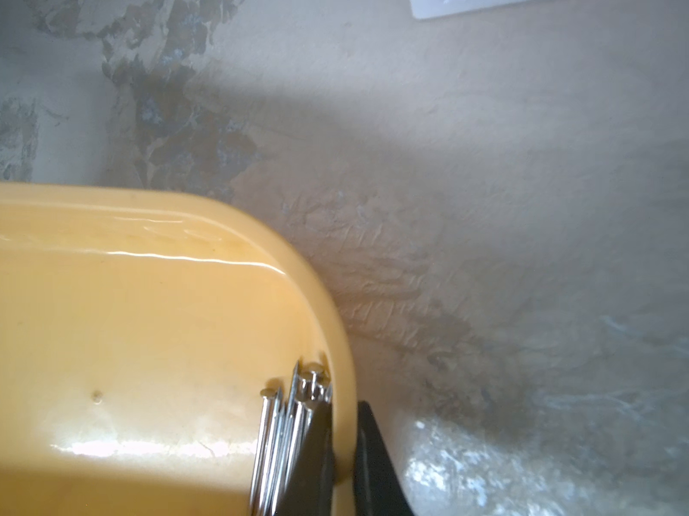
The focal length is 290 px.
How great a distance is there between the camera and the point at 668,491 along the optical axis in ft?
0.297

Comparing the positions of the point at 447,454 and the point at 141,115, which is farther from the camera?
the point at 141,115

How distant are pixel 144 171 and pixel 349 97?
0.141m

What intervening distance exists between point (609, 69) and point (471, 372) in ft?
0.352

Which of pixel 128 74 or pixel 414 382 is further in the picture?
pixel 128 74

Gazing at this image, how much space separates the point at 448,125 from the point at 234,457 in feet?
0.539

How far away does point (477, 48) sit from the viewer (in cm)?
11.1

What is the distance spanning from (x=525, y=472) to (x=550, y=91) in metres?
0.126

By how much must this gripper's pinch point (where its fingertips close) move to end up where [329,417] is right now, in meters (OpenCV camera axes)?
(-0.004, -0.005, -0.008)

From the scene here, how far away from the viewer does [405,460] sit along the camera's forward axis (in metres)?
0.120

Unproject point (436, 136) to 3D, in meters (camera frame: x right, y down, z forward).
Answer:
(0.037, -0.046, 0.117)

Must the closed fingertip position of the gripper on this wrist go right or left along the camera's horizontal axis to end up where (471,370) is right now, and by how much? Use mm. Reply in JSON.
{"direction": "right", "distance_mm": 49}

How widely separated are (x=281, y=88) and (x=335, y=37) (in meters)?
0.033

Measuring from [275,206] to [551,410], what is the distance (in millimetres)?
136

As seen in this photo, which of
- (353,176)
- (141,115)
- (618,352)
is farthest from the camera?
(141,115)

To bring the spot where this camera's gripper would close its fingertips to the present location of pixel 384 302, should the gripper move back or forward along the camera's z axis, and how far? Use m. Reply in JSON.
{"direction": "forward", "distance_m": 0.028}

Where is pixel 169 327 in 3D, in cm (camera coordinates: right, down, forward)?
(-8.7, 3.2, 14.4)

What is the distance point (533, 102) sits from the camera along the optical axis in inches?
4.11

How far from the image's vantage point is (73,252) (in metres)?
0.144

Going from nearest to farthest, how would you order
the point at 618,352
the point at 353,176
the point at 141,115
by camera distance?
the point at 618,352 → the point at 353,176 → the point at 141,115

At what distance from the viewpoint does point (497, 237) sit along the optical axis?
10.8 cm

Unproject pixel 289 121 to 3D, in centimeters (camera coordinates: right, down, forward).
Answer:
(-2.8, -6.3, 14.3)

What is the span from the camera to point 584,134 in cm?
9.9

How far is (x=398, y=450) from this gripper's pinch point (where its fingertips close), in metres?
0.042

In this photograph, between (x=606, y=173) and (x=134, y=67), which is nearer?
(x=606, y=173)

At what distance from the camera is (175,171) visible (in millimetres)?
173

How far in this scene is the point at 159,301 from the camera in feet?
0.473
